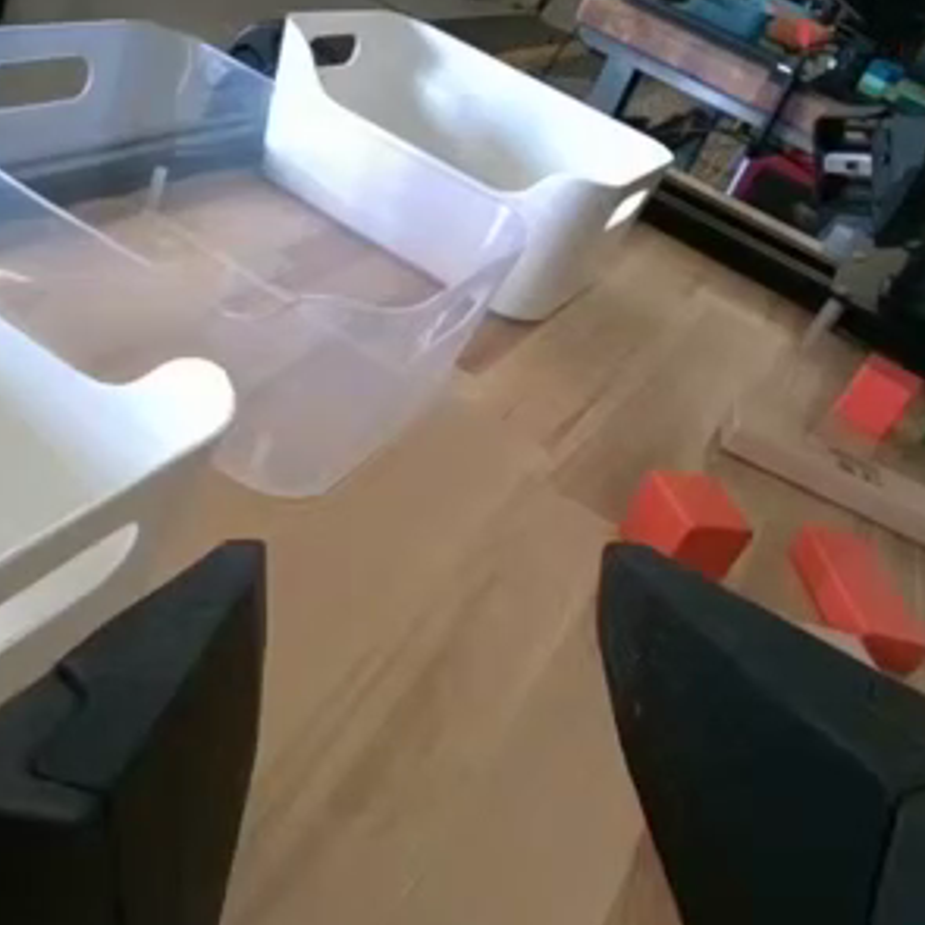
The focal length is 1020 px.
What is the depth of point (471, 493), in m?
0.368
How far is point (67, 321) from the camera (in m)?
0.338
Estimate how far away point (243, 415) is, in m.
0.315
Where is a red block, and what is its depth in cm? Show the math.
Location: (681, 518)
Edge pixels: (638, 495), (747, 543)
Size in pixels = sqrt((747 - 638)**2 + (543 - 495)**2) = 119 px
True size ~ 4.0 cm
Distance from the camera = focal length * true size / size in pixels = 1020 * 4.0 / 119 = 34.3 cm
